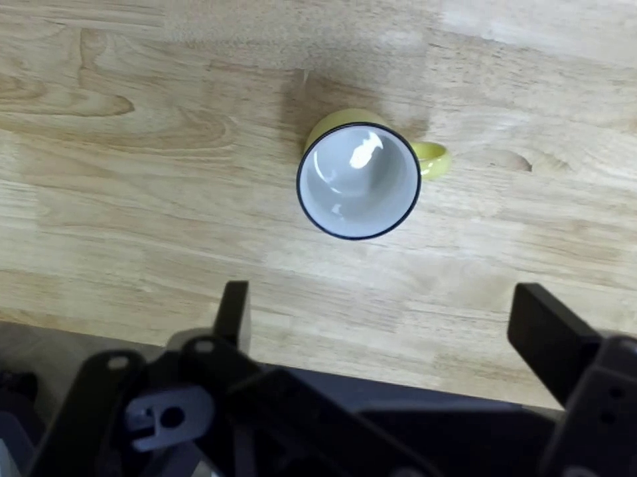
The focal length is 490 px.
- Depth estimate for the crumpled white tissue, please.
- not in frame
- Find the difference in distance from the camera, the spot at column 607, row 260 versus the spot at column 159, row 57.
- ~0.095 m
- What's the range from the camera to the cup?
- ~0.454 m
